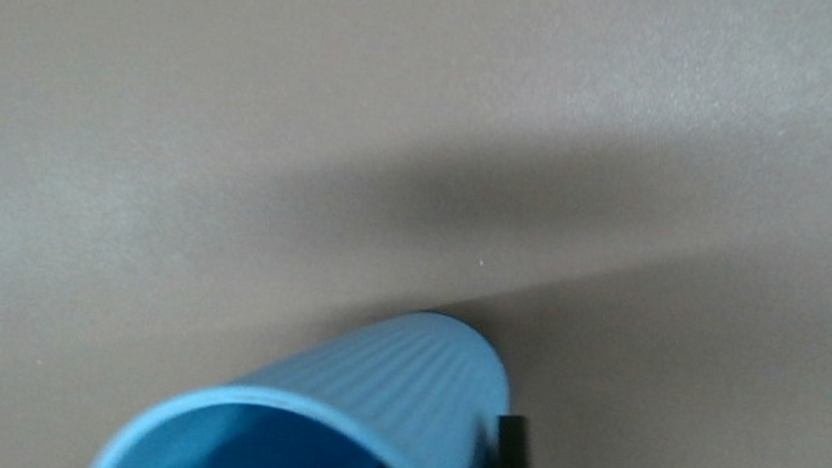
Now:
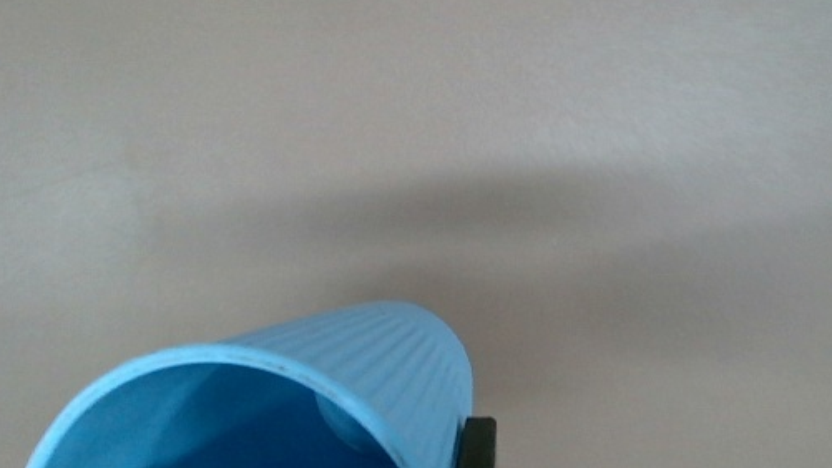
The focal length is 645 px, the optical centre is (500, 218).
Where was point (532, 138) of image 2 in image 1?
[436, 114]
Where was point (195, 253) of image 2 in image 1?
[0, 293]
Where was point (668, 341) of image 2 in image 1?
[657, 418]
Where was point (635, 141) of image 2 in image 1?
[593, 111]
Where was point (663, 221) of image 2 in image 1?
[642, 234]
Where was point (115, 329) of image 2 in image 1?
out of view
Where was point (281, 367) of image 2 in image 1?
moved
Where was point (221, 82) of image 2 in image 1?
[11, 54]
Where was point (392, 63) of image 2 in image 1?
[232, 13]
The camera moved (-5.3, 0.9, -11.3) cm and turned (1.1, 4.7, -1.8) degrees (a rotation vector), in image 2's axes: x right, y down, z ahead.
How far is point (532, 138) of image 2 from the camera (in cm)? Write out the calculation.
Same point in image 1: (436, 114)
Lens distortion: small
Without the rotation = (436, 114) rotated by (-1.1, -4.7, 1.8) degrees = (385, 123)
Disparity in x = 385 − 532 = -147 px
Pixels from centre = 385 − 500 = -115 px
Depth = (focal length × move right − pixels from centre × move ahead) ÷ disparity = (645 × (-5.3) − (-115) × (-11.3)) ÷ (-147) = (-3418.5 − 1299.5) ÷ (-147) = -4718 ÷ (-147) = 32.1 cm
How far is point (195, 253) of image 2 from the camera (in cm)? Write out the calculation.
Same point in image 1: (0, 293)
Lens distortion: small
Without the rotation = (0, 293) rotated by (-1.1, -4.7, 1.8) degrees = (-95, 294)
Disparity in x = -95 − 195 = -290 px
Pixels from centre = -95 − 500 = -595 px
Depth = (focal length × move right − pixels from centre × move ahead) ÷ disparity = (645 × (-5.3) − (-595) × (-11.3)) ÷ (-290) = (-3418.5 − 6723.5) ÷ (-290) = -10142 ÷ (-290) = 35.0 cm
